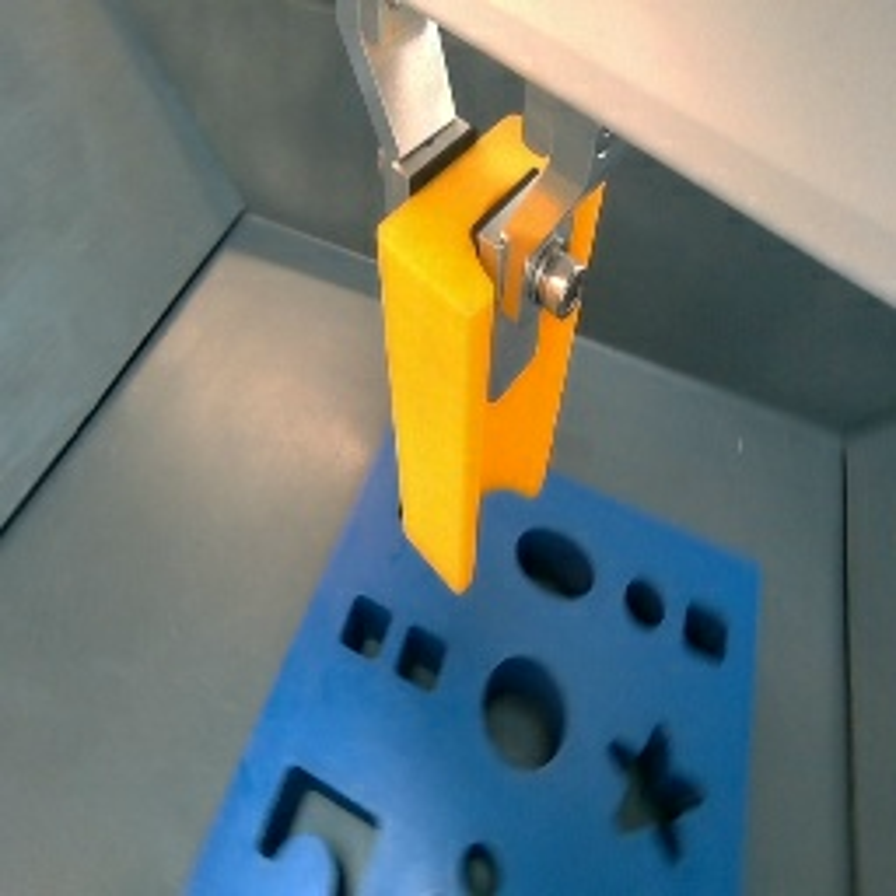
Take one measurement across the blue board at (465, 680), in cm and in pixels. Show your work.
True size ≈ 24.1 cm
Edge pixels: (282, 671), (751, 696)
Size in the image = √((751 - 282)² + (696 - 671)²) = 470 px
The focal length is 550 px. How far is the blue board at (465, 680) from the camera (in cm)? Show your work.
Distance from the camera = focal length · true size / size in the image = 550 · 24.1 / 470 = 28.2 cm
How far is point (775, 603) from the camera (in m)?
0.35
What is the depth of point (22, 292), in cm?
39.3
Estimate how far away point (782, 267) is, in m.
0.37
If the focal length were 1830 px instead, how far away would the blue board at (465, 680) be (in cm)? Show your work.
Distance from the camera = focal length · true size / size in the image = 1830 · 24.1 / 470 = 93.8 cm
